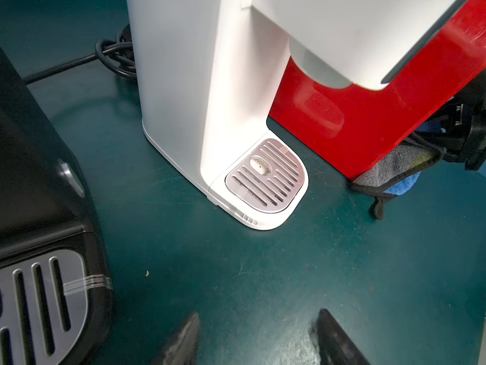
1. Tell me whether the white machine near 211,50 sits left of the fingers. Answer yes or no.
Yes.
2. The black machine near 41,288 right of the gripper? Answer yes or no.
No.
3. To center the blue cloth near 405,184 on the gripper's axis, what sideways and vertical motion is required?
To center the blue cloth near 405,184 on the tool axis, the gripper moves 21 centimetres to the right and 4 centimetres down.
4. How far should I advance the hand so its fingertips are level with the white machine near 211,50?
About 8 centimetres.
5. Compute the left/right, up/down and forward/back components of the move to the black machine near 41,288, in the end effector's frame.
It's 14 centimetres to the left, 3 centimetres down and 3 centimetres forward.
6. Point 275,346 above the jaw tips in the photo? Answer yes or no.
No.
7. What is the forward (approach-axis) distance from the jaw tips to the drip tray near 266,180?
Looks like 14 centimetres.
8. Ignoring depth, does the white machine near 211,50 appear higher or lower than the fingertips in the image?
In the image, the white machine near 211,50 appears higher than the fingertips.
